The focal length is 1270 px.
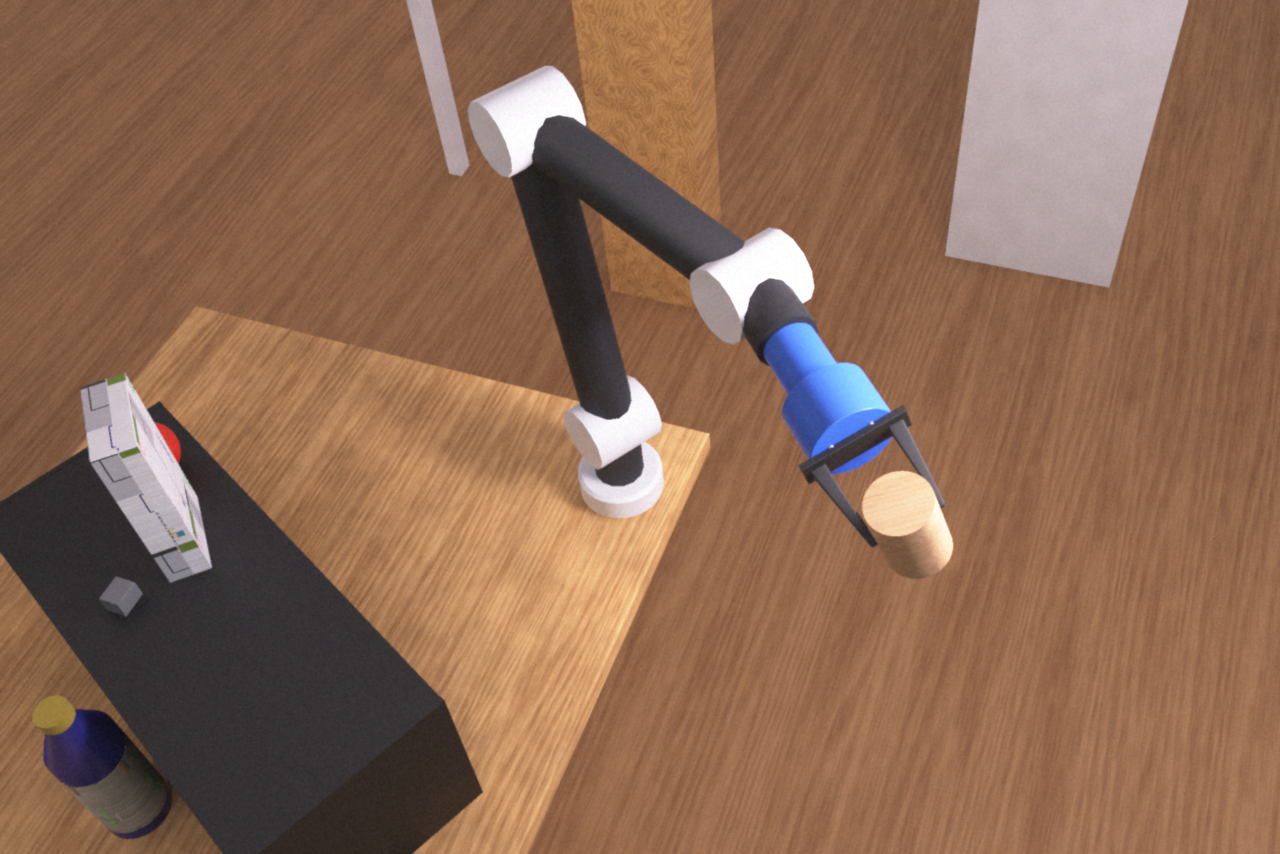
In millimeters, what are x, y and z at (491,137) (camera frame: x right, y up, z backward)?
(-126, 246, -1084)

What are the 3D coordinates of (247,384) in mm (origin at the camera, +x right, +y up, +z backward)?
(-479, 52, -1556)

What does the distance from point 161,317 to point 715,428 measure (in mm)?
1207

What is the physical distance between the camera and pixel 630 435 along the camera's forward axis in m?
1.299

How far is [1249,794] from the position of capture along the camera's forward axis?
6.011 feet

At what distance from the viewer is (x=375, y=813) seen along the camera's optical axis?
3.522 ft

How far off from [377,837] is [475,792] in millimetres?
112

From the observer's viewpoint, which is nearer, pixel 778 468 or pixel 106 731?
pixel 106 731

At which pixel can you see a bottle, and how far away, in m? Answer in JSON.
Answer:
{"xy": [102, 768], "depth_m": 1.098}

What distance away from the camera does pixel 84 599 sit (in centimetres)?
115.0

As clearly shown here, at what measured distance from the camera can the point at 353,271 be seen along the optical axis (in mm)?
2711

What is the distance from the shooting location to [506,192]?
2.837 metres

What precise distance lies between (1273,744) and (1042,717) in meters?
0.328

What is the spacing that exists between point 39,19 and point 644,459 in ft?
9.495

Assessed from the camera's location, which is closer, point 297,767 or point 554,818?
point 297,767

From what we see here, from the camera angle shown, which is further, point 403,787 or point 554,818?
point 554,818

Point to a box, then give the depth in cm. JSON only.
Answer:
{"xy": [144, 476], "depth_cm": 105.1}

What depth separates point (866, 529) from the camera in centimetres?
90.5

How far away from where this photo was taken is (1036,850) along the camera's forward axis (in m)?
1.806
